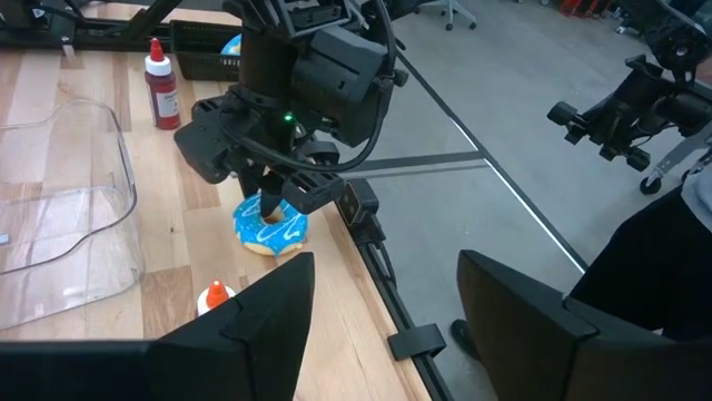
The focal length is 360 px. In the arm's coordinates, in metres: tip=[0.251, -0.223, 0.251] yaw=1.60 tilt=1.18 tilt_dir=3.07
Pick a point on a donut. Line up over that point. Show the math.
Donut: at (270, 240)
Spot straight below the gripper: below the image
Gap right in the image ~ -0.053 m
Gap up in the image ~ 0.192 m
Image right, in the arm's axes = (cos(yaw), sin(yaw)) = (cos(1.60), sin(1.60)) = (-0.029, 1.000)
Image up, in the arm's axes = (-sin(yaw), cos(yaw)) = (-1.000, -0.029)
Move = gap right * image right + gap up * image up = -0.053 * (-0.029, 1.000) + 0.192 * (-1.000, -0.029) = (-0.190, -0.059) m
New position = tip + move = (0.251, -0.223) + (-0.190, -0.059) = (0.061, -0.282) m
Length of the move = sqrt((-0.190)**2 + (-0.059)**2) = 0.199 m
Already lined up (within 0.02 m)? 0.199 >= 0.02, so no
